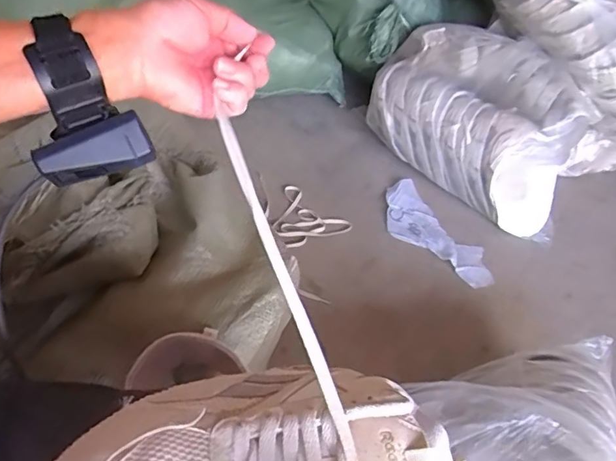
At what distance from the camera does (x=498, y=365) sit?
0.665 metres

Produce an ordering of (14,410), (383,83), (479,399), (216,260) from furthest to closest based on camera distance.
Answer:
1. (383,83)
2. (216,260)
3. (479,399)
4. (14,410)

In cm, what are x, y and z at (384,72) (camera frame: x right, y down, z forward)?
(17.6, -36.1, 113.3)

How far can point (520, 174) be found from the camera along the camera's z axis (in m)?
0.973

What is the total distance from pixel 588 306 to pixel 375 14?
31.20 inches

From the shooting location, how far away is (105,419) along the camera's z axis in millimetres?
263

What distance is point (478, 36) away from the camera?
100.3 cm

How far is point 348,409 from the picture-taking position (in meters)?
0.270

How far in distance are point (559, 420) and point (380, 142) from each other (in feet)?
2.638

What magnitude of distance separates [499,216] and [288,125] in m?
0.534

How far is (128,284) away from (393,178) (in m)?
0.687

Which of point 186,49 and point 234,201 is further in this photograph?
point 234,201

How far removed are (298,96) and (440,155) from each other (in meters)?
0.435

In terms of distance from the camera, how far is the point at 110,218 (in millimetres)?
576

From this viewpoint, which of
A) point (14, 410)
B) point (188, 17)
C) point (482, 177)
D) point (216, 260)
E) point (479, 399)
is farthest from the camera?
point (482, 177)

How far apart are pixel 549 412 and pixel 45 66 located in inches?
22.45

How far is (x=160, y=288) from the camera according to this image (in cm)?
59.0

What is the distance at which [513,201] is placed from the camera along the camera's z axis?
3.291ft

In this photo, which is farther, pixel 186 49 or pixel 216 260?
pixel 216 260

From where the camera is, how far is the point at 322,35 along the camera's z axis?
1292 millimetres

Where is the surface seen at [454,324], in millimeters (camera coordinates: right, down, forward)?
(245, 158, 830)

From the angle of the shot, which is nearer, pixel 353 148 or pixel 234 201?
pixel 234 201

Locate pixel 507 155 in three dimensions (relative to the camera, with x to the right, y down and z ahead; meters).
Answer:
(0.375, -0.142, 0.931)
